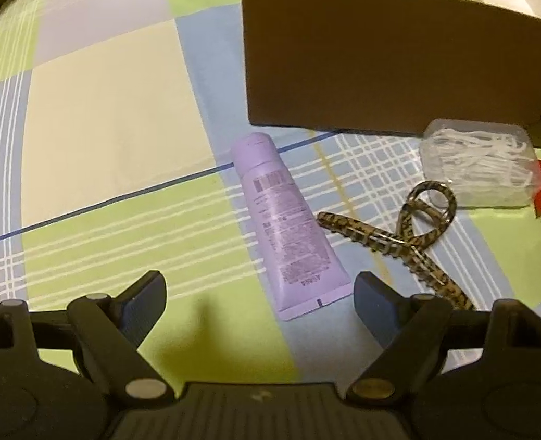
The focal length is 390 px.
[request] From this vantage point, how far off is the point at [31, 25] (m)?
[reply] 0.330 m.
[request] Please report the distance between the lens and the lilac plastic tube at [286, 225]. Answer in m.
[reply] 0.221 m.
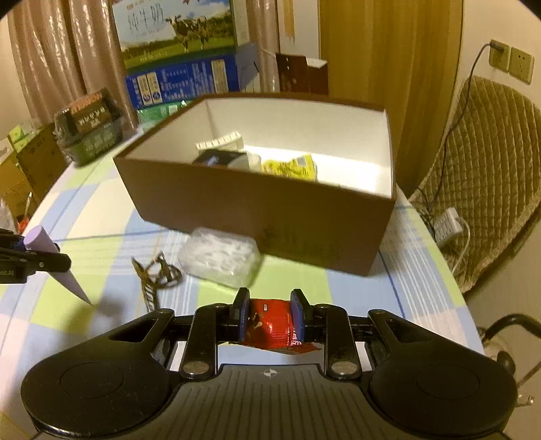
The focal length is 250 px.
[request] From this vantage point, how far off is the point at [260, 240] (m)?
[reply] 0.294 m.
[request] Please report the distance between the lens and the brown box at [257, 206]. Answer in m.
[reply] 0.254 m.
